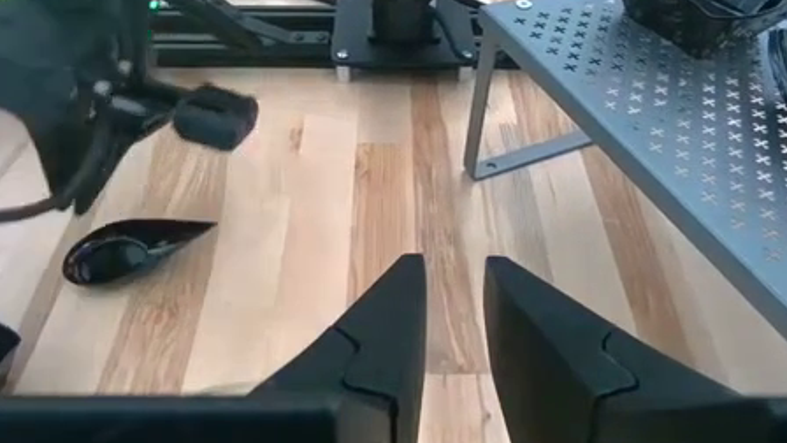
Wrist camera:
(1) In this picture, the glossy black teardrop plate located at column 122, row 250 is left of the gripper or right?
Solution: Left!
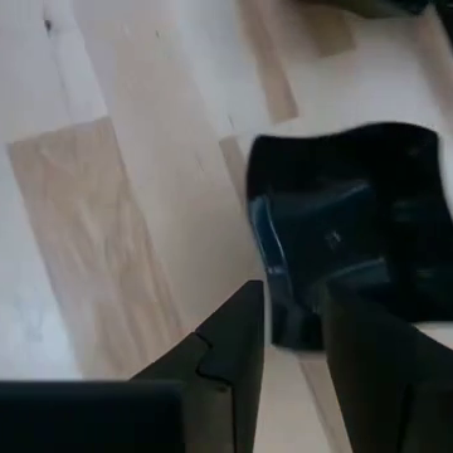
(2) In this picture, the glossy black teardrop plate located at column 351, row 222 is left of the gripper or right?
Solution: Right!
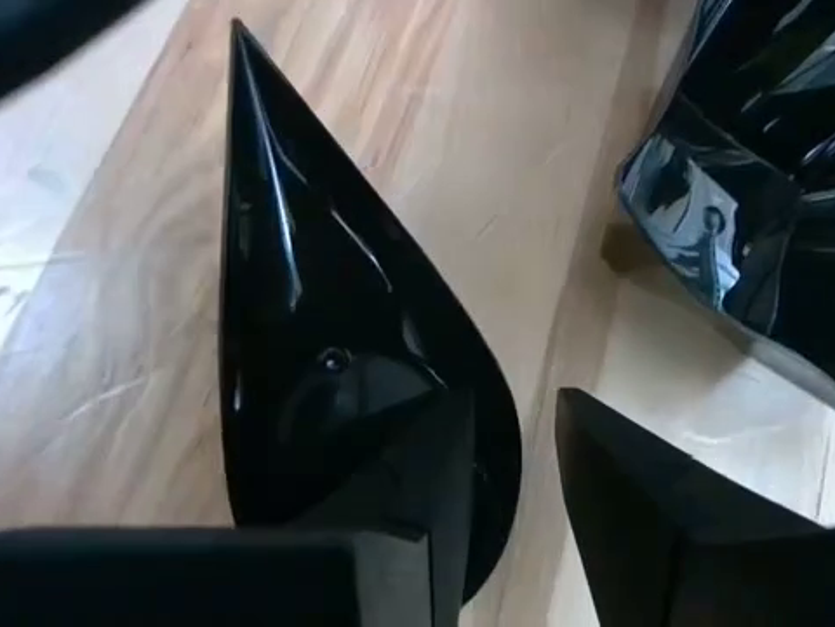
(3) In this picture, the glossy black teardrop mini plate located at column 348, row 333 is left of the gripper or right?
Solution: Left!
